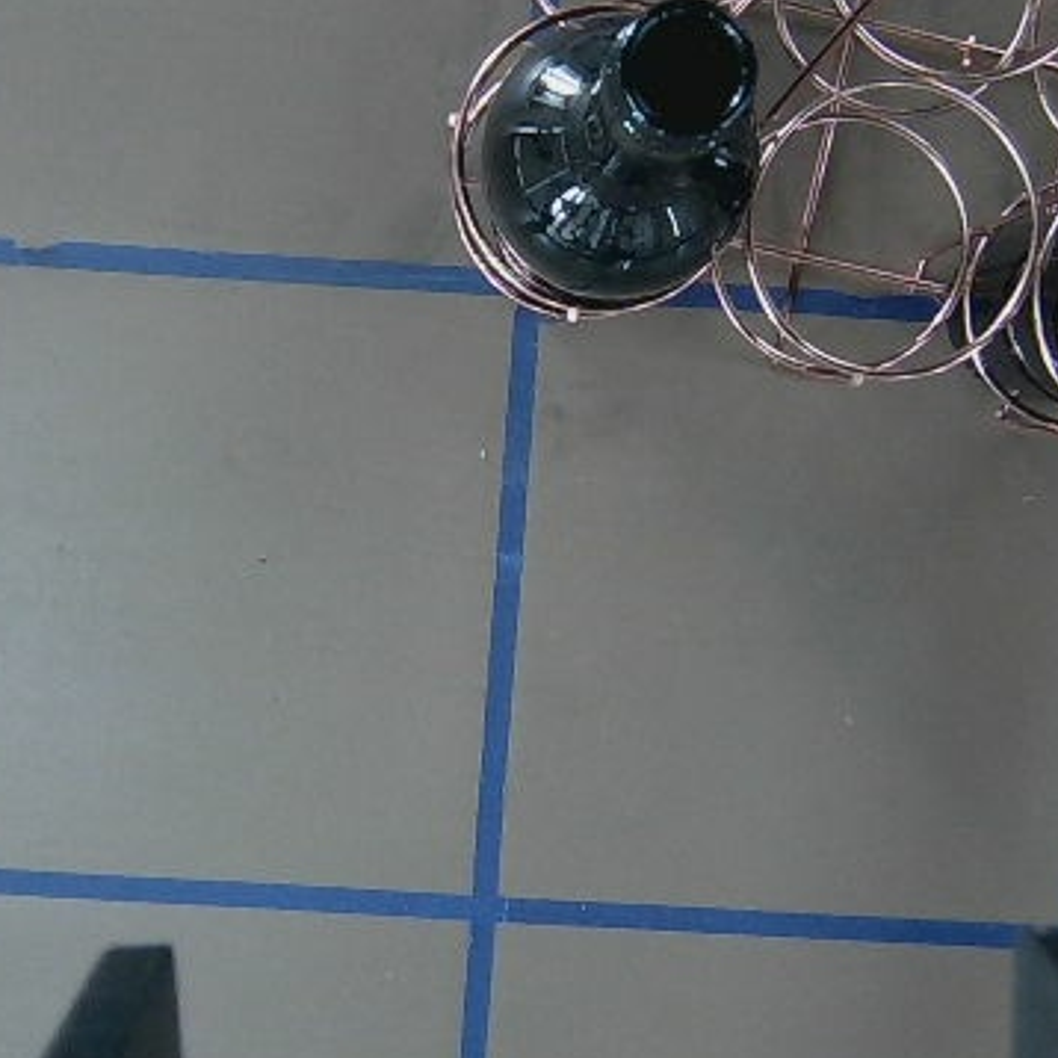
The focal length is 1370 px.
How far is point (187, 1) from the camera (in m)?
0.50
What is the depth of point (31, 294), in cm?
50.5
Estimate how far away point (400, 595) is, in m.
0.52
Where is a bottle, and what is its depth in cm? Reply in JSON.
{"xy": [672, 158], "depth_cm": 26.2}
